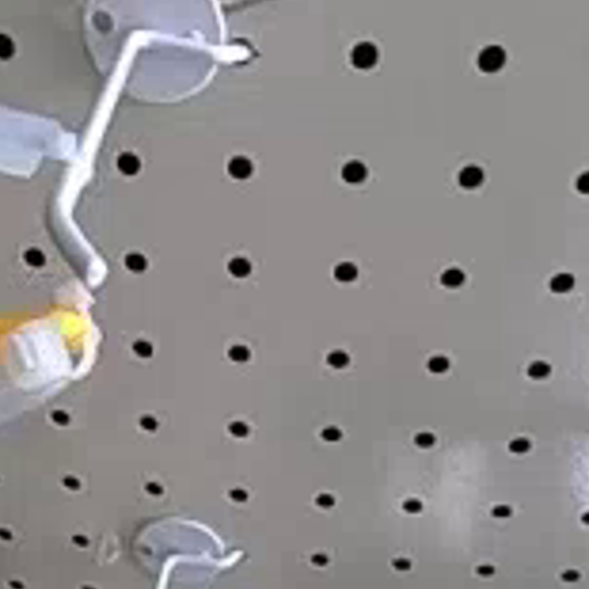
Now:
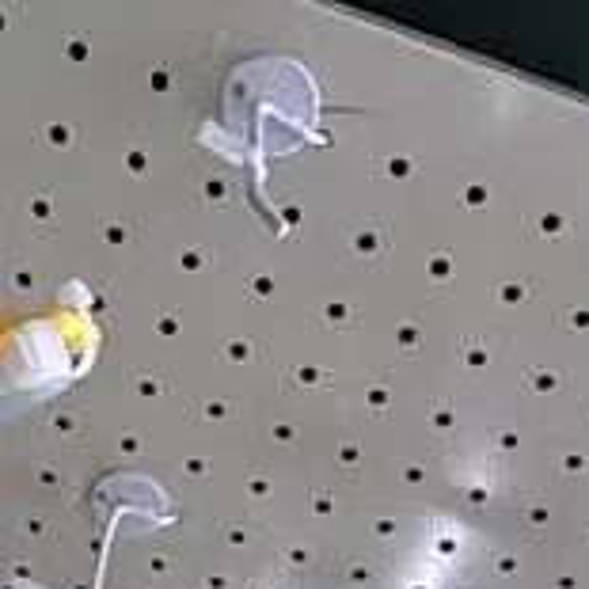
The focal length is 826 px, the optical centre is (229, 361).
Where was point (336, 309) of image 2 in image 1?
[345, 270]
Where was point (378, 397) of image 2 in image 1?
[439, 364]
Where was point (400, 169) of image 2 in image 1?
[368, 56]
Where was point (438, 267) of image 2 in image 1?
[469, 177]
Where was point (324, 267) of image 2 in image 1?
[311, 221]
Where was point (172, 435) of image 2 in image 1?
[199, 467]
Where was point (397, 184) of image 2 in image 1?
[370, 78]
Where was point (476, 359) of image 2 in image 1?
[561, 283]
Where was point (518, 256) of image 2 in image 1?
[583, 126]
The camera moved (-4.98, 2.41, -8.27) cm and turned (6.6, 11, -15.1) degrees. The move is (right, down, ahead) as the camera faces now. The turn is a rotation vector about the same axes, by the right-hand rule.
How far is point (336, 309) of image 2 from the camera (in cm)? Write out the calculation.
Match in image 1: (345, 270)
Lens distortion: small
Without the rotation = (345, 270) rotated by (-6.6, -11, 15.1) degrees = (194, 377)
Parallax in x = 194 − 336 = -142 px
Pixels from centre = 194 − 229 = -35 px
Depth = (focal length × move right − pixels from centre × move ahead) / parallax = (826 × (-4.98) − (-35) × (-8.27)) / (-142) = (-4113.48 − 289.45) / (-142) = -4402.93 / (-142) = 31.0 cm
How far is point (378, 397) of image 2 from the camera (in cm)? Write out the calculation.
Match in image 1: (439, 364)
Lens distortion: small
Without the rotation = (439, 364) rotated by (-6.6, -11, 15.1) degrees = (259, 491)
Parallax in x = 259 − 378 = -119 px
Pixels from centre = 259 − 229 = 30 px
Depth = (focal length × move right − pixels from centre × move ahead) / parallax = (826 × (-4.98) − 30 × (-8.27)) / (-119) = (-4113.48 − (-248.1)) / (-119) = -3865.38 / (-119) = 32.5 cm
